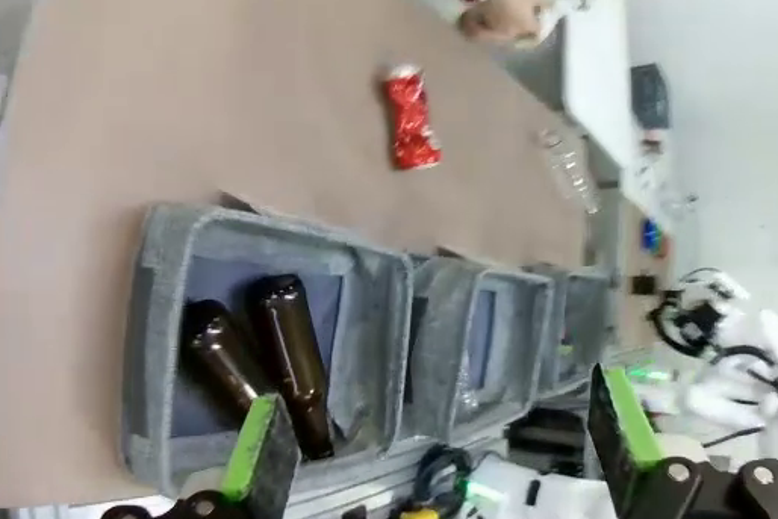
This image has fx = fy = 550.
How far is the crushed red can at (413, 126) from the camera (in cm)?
66.4
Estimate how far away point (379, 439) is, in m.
0.566
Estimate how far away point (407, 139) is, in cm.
64.7
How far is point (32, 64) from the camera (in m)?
0.315
